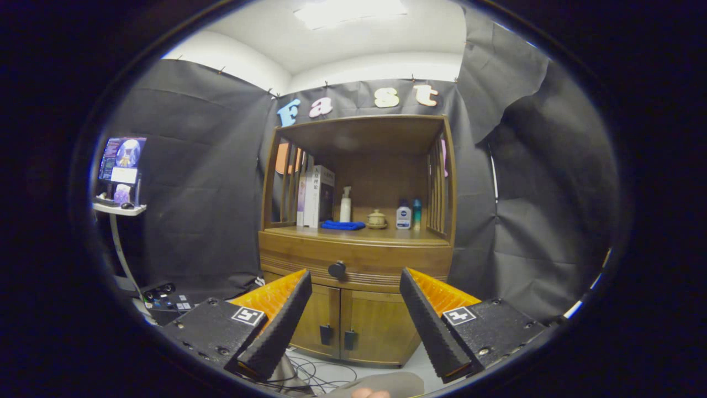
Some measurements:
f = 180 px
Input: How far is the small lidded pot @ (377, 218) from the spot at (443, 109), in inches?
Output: 41.6 in
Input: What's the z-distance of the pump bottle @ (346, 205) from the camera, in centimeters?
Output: 76.2 cm
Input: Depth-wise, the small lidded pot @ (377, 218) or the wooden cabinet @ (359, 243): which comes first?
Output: the wooden cabinet
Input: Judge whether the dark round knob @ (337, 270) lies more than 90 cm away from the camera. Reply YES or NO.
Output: NO
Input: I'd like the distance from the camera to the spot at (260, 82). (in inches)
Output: 48.6 in
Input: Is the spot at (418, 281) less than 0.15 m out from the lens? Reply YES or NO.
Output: YES
